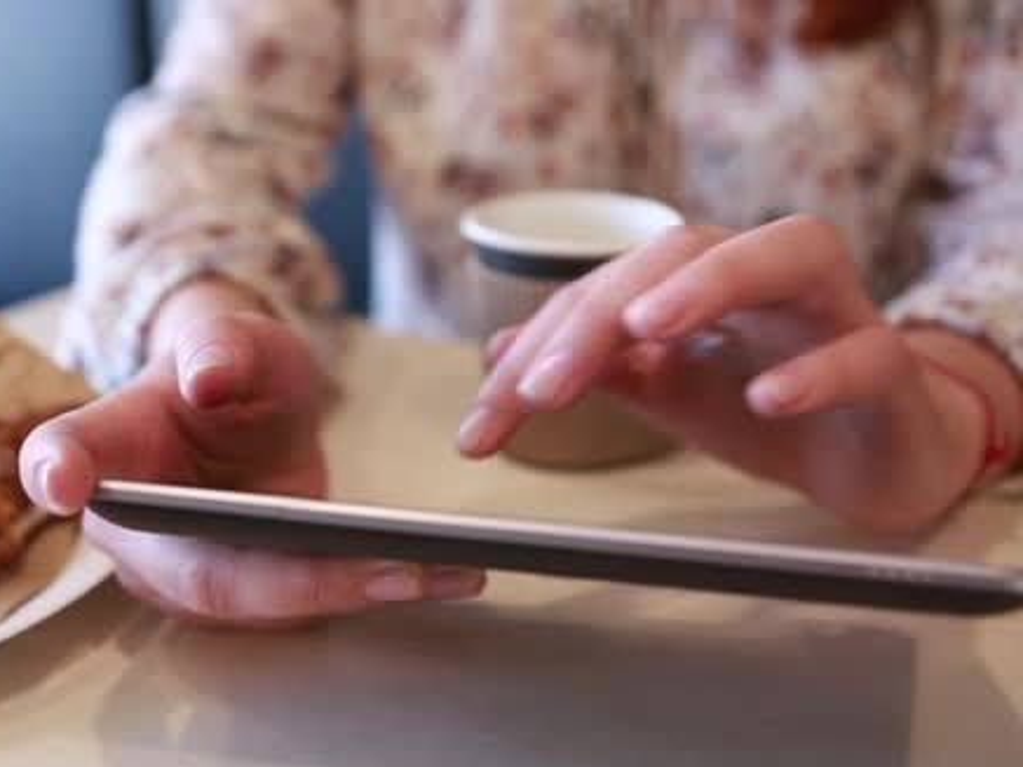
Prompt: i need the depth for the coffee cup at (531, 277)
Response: 27.0 in from the camera.

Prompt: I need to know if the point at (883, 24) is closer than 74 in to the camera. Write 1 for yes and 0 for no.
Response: 1

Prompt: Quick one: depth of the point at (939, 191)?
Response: Looks like 32.6 in.

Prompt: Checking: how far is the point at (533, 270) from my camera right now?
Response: 26.9 in, roughly.

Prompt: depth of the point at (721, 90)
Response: Its depth is about 33.1 in.

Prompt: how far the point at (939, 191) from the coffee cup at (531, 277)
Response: The distance is about 9.8 in.

